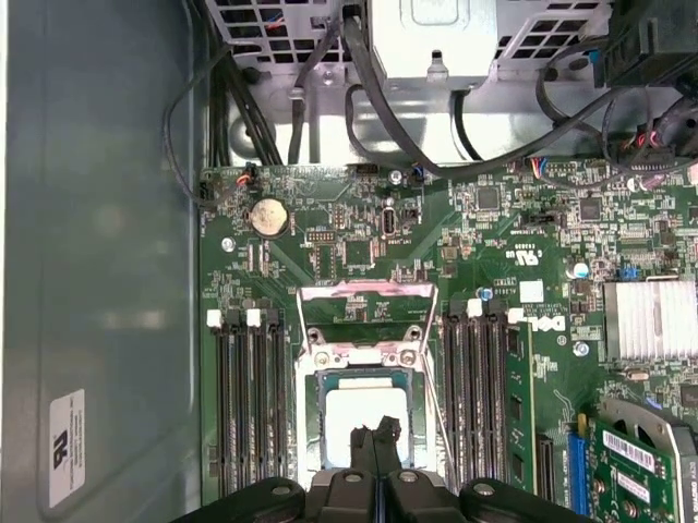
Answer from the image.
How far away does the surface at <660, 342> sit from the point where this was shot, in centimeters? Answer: about 23.5 centimeters
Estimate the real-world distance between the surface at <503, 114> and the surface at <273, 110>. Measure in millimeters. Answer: about 141 millimeters
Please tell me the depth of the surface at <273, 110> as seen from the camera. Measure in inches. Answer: about 10.5 inches
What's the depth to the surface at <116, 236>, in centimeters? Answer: about 16.1 centimeters
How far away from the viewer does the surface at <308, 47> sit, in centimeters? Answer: about 23.9 centimeters
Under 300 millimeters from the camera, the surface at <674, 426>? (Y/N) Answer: Y
